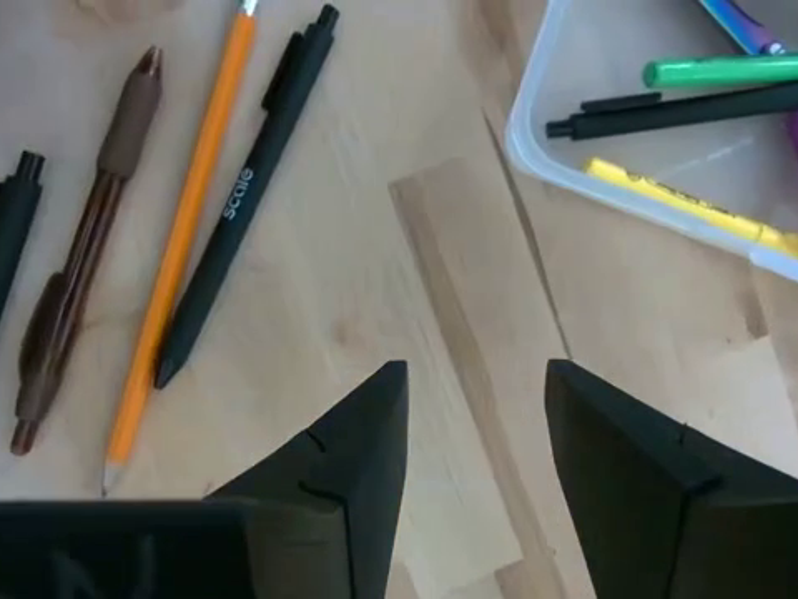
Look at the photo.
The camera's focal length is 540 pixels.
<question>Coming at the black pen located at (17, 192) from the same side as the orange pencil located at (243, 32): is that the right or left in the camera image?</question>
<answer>Right.</answer>
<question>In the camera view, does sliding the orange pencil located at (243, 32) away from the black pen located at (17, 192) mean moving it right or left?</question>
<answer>Right.</answer>
